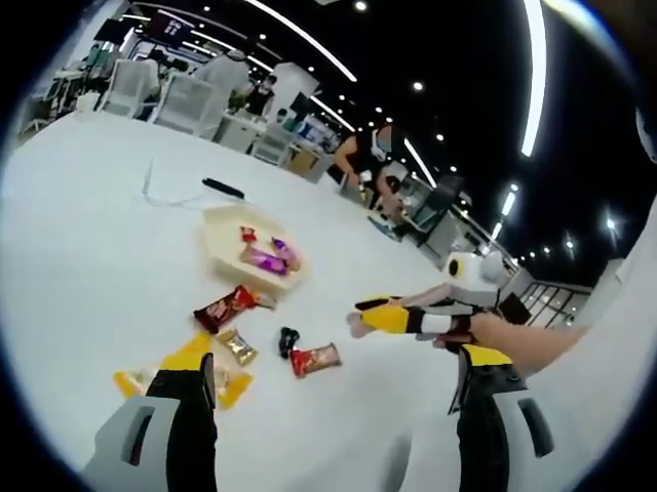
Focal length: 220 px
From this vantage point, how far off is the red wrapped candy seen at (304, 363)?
Roughly 23.5 cm.
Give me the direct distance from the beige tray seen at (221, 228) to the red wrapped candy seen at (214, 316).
That's roughly 19.6 cm.
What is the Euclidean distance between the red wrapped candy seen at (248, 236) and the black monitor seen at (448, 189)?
It's about 205.8 cm.
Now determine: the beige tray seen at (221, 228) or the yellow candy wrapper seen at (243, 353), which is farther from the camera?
The beige tray sits farther back.
